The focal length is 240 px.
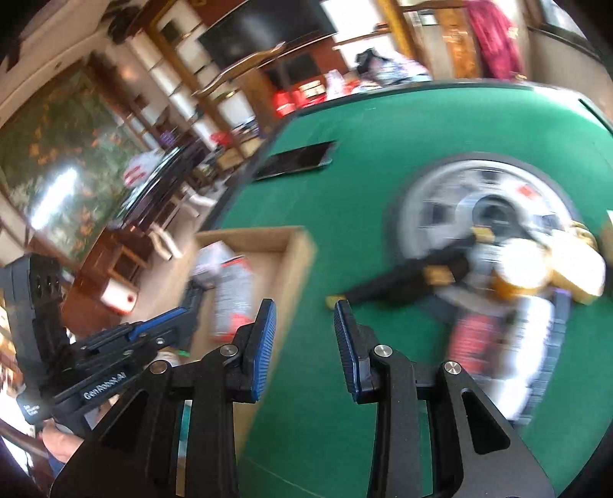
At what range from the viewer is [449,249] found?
16.5 centimetres

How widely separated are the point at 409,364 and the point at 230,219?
0.359m

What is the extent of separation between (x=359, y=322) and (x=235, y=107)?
9.324 ft

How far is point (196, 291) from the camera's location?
27.7cm

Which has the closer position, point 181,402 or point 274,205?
point 181,402

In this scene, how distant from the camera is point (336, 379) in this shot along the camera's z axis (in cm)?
16.0

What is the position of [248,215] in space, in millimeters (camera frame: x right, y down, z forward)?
(-84, -54, 358)

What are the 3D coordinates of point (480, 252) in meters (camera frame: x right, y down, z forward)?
(0.150, 0.002, 0.158)

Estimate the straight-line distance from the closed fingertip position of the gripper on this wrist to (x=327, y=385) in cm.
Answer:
7.6

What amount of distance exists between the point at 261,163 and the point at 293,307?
33.6cm

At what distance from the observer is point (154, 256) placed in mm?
2307

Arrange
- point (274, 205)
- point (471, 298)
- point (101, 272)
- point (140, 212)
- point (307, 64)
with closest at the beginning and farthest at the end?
point (471, 298), point (274, 205), point (140, 212), point (307, 64), point (101, 272)

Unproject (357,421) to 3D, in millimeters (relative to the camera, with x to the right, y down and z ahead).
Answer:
(39, 122, 132)

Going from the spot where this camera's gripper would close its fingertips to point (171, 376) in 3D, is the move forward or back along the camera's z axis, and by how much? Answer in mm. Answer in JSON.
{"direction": "back", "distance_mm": 67}

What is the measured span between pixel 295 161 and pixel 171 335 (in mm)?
329

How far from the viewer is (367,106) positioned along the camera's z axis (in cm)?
41.9

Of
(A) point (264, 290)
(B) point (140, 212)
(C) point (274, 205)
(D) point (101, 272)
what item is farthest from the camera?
(D) point (101, 272)

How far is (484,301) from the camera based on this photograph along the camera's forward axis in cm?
13.6

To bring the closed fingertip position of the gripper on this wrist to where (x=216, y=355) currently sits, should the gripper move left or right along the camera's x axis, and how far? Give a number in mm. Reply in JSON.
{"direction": "left", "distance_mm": 31}

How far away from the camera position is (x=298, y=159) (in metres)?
0.376

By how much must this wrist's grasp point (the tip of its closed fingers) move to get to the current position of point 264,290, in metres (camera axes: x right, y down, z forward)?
(-0.041, 0.005, 0.112)

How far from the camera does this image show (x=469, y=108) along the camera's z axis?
0.894 feet

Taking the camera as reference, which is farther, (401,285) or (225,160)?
(225,160)

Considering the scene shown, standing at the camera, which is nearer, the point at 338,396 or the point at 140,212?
the point at 338,396

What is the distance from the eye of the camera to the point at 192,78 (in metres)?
1.930

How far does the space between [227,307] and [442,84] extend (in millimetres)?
576

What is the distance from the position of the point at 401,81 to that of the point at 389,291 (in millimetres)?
1704
